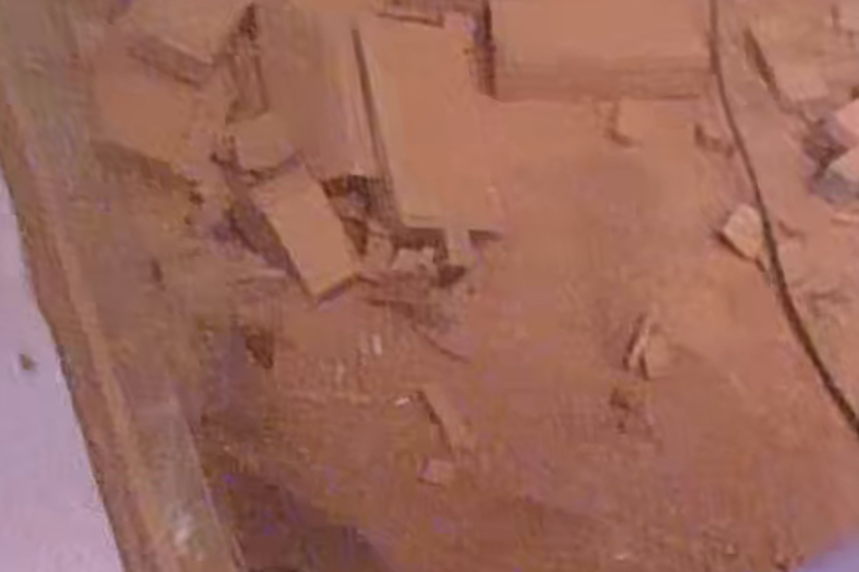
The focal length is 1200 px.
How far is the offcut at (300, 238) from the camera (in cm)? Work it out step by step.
Edge pixels: (276, 175), (342, 286)
Actual span ≈ 12.6 cm
Span in pixels = sqrt((342 - 276)^2 + (286 - 175)^2) = 129 px
Distance from the camera = focal length * actual span / span in pixels = 1200 * 12.6 / 129 = 117.2 cm
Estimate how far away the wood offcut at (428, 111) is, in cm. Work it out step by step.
Edge pixels: (409, 23), (450, 227)
Actual span ≈ 20.9 cm
Span in pixels = sqrt((450 - 409)^2 + (227 - 23)^2) = 208 px
Distance from the camera = focal length * actual span / span in pixels = 1200 * 20.9 / 208 = 120.6 cm
